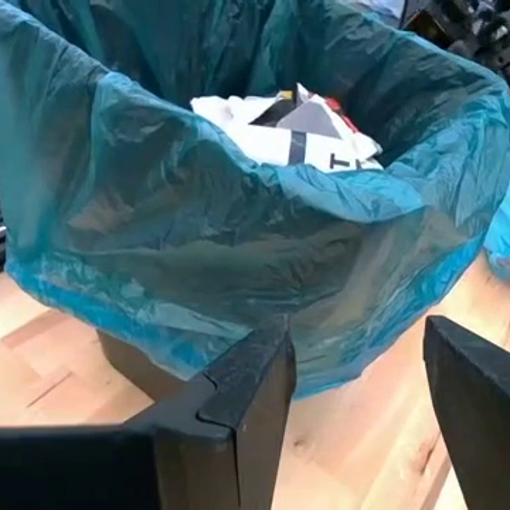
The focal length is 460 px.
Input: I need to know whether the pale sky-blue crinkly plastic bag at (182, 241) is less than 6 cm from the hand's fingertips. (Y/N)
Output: N
